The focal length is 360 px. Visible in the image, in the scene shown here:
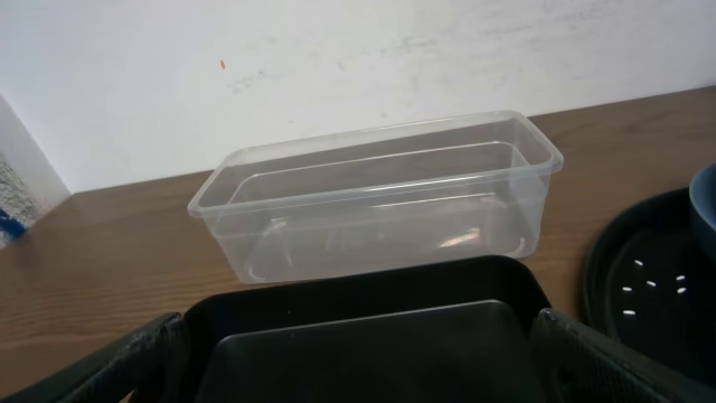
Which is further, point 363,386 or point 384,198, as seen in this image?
point 384,198

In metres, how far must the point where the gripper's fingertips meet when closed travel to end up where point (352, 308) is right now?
0.22

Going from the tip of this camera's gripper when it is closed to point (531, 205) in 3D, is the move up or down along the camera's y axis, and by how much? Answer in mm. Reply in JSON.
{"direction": "up", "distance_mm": 31}

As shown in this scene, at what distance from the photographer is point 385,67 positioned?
546 mm

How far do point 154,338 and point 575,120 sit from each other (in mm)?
619

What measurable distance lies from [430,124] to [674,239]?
0.793 feet

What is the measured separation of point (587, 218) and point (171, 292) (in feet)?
1.42

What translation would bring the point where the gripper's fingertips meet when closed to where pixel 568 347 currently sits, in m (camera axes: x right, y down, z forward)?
(0.047, -0.002, -0.016)

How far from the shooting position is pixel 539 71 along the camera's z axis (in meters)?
0.55

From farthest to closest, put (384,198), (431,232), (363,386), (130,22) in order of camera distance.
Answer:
(130,22), (431,232), (384,198), (363,386)

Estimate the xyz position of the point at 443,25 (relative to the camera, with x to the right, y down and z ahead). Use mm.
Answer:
(118, -252, 517)

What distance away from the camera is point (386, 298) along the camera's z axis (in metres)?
0.30

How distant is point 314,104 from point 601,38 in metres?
0.44

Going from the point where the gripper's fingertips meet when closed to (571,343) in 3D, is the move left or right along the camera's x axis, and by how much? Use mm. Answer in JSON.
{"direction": "right", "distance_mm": 47}

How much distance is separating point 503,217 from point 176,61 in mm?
516

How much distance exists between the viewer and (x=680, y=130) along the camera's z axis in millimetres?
470

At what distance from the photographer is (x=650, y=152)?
44.0 cm

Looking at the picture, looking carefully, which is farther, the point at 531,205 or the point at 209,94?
the point at 209,94

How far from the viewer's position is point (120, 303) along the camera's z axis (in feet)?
1.25

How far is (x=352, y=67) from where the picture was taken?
54.5 cm

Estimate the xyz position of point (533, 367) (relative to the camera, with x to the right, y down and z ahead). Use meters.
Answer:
(0.116, 0.112, 0.243)

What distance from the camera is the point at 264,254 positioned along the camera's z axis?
13.51 inches

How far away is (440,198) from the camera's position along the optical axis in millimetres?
290

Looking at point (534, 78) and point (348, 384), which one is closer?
point (348, 384)

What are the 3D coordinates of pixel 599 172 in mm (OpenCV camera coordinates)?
(279, -34, 422)

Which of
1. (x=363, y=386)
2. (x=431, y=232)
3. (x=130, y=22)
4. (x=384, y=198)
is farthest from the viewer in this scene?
(x=130, y=22)

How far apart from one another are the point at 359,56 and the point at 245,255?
34.5 cm
